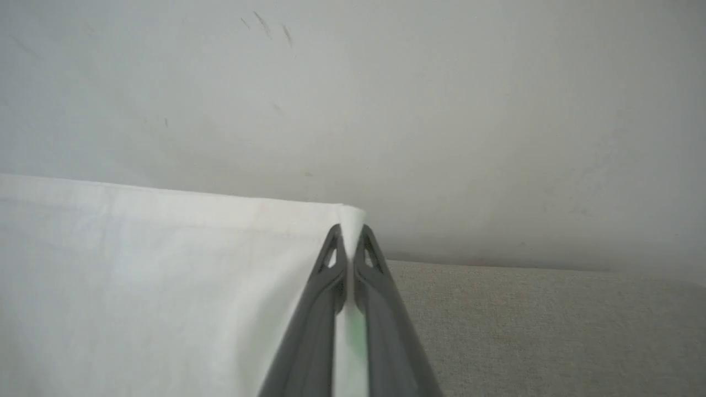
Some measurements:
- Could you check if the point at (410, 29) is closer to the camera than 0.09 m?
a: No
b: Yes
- a: No
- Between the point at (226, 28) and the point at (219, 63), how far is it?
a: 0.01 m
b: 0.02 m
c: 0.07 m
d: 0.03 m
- d: 0.03 m
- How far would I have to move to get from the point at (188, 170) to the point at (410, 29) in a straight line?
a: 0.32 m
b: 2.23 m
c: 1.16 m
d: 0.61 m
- a: 0.32 m
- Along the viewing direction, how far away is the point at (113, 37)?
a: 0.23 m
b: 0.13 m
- a: 0.23 m
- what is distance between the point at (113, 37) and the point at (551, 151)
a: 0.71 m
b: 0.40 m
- b: 0.40 m
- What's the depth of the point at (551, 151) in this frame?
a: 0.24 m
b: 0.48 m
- a: 0.24 m
